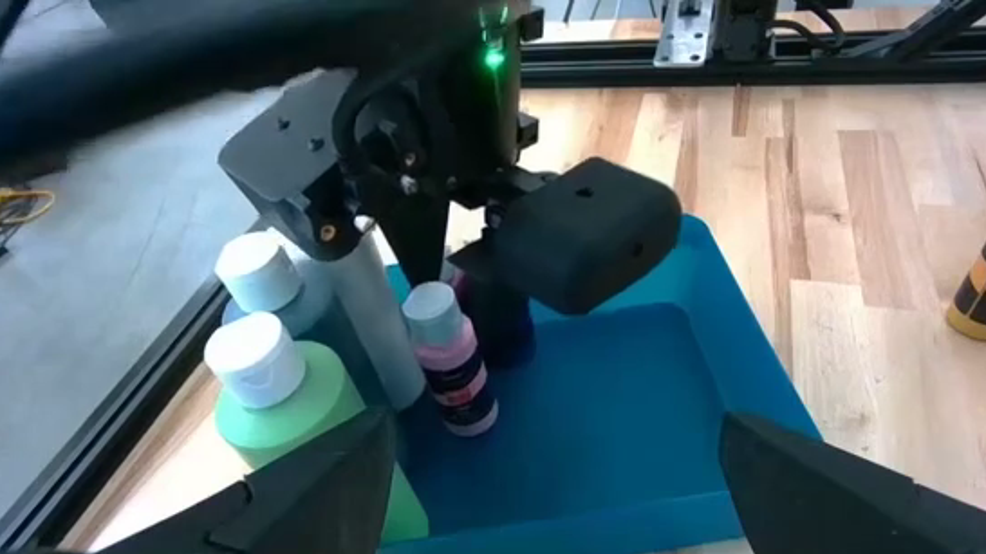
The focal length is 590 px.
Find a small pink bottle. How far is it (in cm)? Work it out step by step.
Location: (441, 331)
Opposite edges: (423, 367), (476, 350)
Size in pixels = sqrt((476 - 423)**2 + (367 - 350)**2) = 56 px
Real size ~ 2.9 cm
Depth = focal length * real size / size in pixels = 590 * 2.9 / 56 = 30.6 cm
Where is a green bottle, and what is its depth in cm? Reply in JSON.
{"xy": [289, 396], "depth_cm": 20.5}
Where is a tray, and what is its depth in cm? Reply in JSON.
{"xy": [586, 484], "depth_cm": 31.9}
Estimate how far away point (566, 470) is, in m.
0.327
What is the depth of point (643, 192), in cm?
19.8
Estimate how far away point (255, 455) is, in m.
0.204
